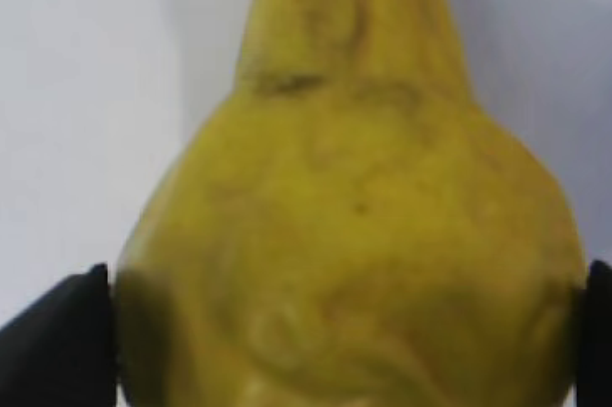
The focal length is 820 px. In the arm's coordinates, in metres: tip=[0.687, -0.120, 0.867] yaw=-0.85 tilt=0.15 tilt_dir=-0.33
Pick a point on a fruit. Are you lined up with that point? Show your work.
Fruit: at (350, 268)
Going straight down, the gripper lands at: (345, 324)
Offset right in the picture ~ -0.002 m
Offset up in the picture ~ 0.019 m
Picture right, in the arm's axes = (cos(yaw), sin(yaw)) = (cos(-0.85), sin(-0.85)) = (0.660, -0.751)
Picture up, in the arm's axes = (-sin(yaw), cos(yaw)) = (0.751, 0.660)
Move = offset right * picture right + offset up * picture up = -0.002 * (0.660, -0.751) + 0.019 * (0.751, 0.660) = (0.013, 0.014) m
Goal = tip + move = (0.687, -0.120) + (0.013, 0.014) = (0.700, -0.106) m
Length of the move = sqrt(0.013**2 + 0.014**2) = 0.019 m
Lined up (within 0.02 m)? 0.019 < 0.02, so yes
